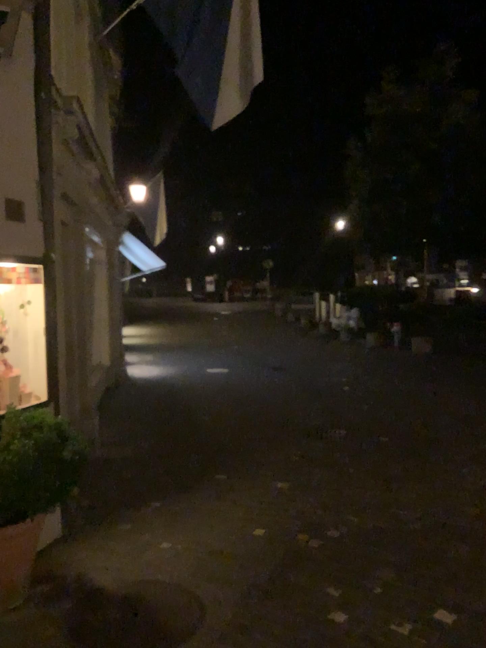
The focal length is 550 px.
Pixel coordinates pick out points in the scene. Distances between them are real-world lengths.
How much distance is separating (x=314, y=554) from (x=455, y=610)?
0.90 m

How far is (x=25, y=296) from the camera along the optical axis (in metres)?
3.61

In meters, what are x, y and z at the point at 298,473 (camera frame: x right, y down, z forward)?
(0.52, 1.42, 4.95)

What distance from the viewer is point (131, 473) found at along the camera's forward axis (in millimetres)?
4996

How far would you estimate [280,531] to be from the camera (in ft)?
12.3

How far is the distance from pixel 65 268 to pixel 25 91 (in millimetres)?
1385

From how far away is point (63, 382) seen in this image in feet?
14.3

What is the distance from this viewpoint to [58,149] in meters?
4.07

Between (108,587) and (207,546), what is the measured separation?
2.35 ft

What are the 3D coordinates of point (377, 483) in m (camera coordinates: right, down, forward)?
(1.16, 1.43, 4.68)

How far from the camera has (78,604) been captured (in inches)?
113

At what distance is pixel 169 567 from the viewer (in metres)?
3.28

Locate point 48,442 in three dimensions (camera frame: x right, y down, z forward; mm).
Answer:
(-990, 644, 2785)

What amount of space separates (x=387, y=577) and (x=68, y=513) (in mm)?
2284

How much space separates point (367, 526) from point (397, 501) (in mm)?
582

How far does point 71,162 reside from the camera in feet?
14.7

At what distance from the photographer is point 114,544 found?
359 centimetres
